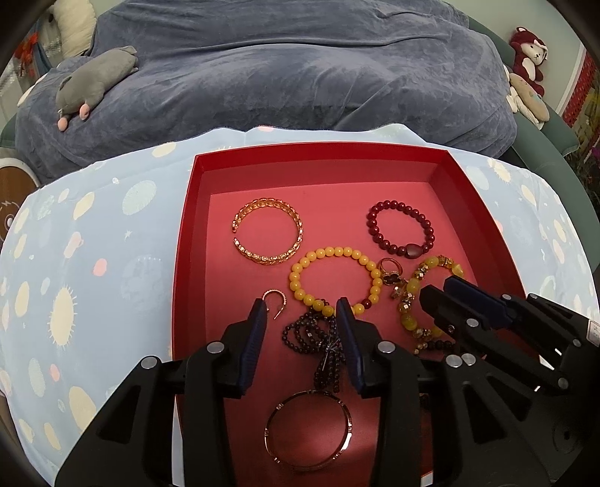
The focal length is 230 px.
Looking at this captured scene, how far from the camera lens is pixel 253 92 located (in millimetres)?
531

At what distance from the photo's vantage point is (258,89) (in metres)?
0.529

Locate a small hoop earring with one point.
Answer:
[275, 300]

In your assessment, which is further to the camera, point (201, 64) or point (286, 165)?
point (201, 64)

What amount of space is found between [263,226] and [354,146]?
0.103 meters

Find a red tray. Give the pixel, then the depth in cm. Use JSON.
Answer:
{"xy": [194, 232], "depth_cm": 15.1}

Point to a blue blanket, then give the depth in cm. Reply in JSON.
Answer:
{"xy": [300, 67], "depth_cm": 53.0}

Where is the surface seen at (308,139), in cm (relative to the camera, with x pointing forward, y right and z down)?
(25.3, 0.9, -12.3)

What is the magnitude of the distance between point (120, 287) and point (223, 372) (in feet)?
0.504

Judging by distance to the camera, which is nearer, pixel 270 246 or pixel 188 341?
pixel 188 341

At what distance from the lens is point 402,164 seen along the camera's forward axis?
0.669 ft

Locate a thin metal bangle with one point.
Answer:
(307,430)

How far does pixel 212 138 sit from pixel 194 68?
0.597 m

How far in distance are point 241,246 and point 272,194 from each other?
0.061 m

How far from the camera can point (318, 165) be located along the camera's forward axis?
0.641ft

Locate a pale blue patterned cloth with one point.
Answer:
[94, 239]

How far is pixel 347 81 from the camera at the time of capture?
0.545 metres

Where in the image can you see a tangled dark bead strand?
[318, 336]

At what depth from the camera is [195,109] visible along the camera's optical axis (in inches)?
20.84

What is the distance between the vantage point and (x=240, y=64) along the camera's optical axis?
0.524 meters

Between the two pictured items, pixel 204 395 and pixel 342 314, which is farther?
pixel 342 314

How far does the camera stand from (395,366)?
0.064m

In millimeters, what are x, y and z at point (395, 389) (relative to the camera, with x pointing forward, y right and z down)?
(54, 28, 43)
